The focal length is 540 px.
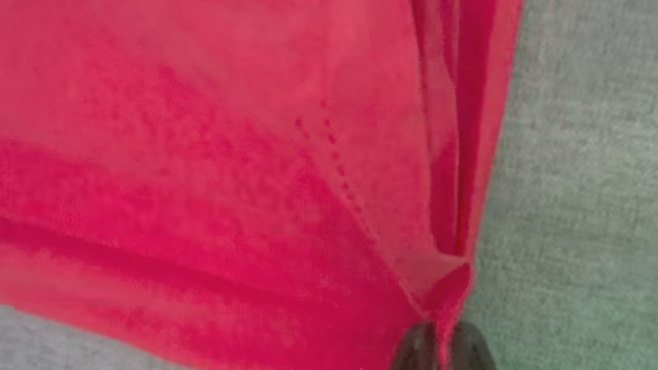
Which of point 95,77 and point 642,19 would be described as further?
point 95,77

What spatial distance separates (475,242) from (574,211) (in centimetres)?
1.9

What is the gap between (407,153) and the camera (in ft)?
0.308

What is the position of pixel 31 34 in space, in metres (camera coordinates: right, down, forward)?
(-0.059, -0.030, 0.125)

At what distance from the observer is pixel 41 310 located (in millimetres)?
126

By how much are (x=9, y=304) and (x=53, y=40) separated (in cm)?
5.7

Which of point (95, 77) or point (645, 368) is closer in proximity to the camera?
point (645, 368)

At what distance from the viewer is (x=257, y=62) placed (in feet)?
0.346

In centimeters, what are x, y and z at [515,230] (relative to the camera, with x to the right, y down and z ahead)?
(3.4, 0.8, 9.4)

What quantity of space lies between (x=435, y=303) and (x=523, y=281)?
1.7 centimetres

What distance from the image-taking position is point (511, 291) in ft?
0.310

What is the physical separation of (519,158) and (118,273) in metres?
0.082

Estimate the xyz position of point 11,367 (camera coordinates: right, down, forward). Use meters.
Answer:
(-0.071, 0.041, 0.133)

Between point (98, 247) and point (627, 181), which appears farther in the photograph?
point (98, 247)

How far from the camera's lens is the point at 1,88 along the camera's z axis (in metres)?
0.128

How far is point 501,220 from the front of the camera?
95 millimetres

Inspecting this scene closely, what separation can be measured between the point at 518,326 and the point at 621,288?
0.020 meters

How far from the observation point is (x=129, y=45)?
0.117m

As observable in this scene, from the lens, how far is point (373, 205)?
95 mm

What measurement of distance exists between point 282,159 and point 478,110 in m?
0.038

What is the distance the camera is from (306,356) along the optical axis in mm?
104
